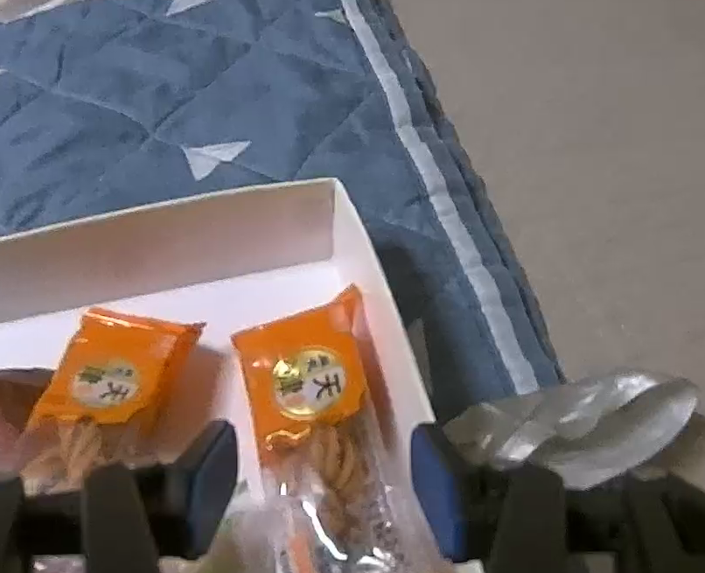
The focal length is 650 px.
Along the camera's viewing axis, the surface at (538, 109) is 410mm out.
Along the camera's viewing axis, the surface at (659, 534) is 72mm out.
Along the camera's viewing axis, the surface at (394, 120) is 380mm out.
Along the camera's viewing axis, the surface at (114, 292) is 297mm out.
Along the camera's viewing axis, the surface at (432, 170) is 355mm out.
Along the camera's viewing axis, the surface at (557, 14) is 490mm out.
